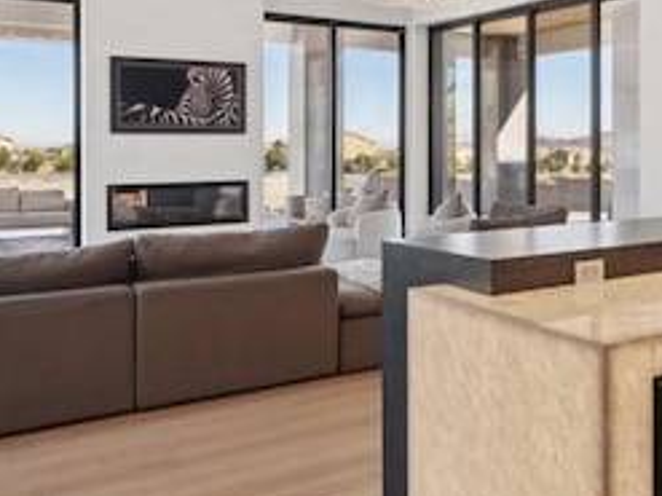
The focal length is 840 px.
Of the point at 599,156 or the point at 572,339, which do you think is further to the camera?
the point at 599,156

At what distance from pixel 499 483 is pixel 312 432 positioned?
2071mm

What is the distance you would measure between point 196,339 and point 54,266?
0.76 meters

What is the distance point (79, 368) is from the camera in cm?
444

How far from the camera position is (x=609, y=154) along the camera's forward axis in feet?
26.2

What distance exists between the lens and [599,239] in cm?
263

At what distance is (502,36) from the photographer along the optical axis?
31.1 feet

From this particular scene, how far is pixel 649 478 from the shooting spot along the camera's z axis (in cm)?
180

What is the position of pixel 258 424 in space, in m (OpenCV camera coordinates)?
(-0.31, 0.82, 4.25)

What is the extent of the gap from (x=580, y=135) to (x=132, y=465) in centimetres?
597

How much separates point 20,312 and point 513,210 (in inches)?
147

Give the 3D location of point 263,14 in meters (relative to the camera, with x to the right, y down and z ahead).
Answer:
(-0.73, -2.68, 9.78)

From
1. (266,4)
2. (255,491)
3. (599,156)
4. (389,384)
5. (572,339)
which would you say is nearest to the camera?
(572,339)

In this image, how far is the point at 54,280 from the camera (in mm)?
4444

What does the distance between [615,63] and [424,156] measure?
3364 mm

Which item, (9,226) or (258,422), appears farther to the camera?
(9,226)

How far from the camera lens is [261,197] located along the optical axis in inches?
386

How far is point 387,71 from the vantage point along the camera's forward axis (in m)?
10.7

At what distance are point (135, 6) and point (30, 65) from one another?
1180 millimetres

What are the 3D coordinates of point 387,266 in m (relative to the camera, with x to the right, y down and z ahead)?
(0.19, 0.06, 2.73)

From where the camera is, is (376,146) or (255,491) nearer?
(255,491)

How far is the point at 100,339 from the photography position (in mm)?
4461

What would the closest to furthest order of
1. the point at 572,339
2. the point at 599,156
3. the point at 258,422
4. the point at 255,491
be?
the point at 572,339 < the point at 255,491 < the point at 258,422 < the point at 599,156
